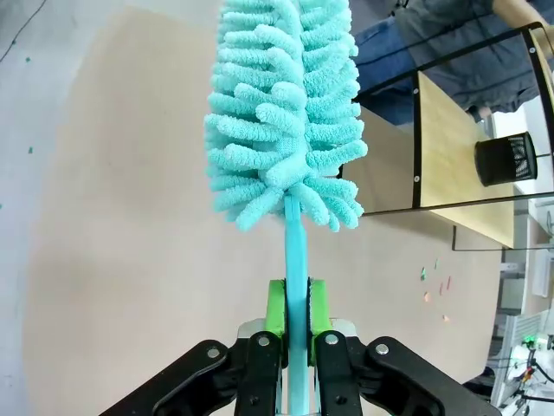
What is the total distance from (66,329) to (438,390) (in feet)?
1.199

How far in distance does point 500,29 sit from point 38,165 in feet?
2.851

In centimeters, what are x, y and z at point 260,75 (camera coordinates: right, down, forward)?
(-0.7, -5.6, 12.1)

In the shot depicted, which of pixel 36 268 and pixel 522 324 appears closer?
pixel 36 268

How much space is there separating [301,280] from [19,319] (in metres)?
0.339

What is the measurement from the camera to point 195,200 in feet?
1.236

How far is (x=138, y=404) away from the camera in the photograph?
7.0 cm

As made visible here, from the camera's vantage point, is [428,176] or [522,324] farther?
[522,324]

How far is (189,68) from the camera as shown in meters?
0.380

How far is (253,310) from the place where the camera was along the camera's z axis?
0.407m

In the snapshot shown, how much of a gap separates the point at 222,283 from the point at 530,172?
1.631 feet

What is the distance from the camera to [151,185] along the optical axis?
0.350 meters

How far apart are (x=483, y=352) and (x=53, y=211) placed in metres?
1.141

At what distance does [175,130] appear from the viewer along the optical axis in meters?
0.368

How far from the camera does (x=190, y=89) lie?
0.381 metres

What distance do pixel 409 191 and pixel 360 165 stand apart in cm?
14.5

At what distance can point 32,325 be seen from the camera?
0.858 ft

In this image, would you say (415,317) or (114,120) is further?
(415,317)

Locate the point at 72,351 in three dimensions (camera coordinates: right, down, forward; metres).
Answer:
(-0.237, 0.160, 0.283)

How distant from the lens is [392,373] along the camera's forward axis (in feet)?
0.279

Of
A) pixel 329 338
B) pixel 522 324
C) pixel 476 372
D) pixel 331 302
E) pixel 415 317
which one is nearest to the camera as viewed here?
pixel 329 338

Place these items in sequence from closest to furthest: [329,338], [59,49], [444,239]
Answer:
[329,338] → [59,49] → [444,239]

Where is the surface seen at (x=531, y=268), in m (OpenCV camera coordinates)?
(1.526, 0.335, 1.431)
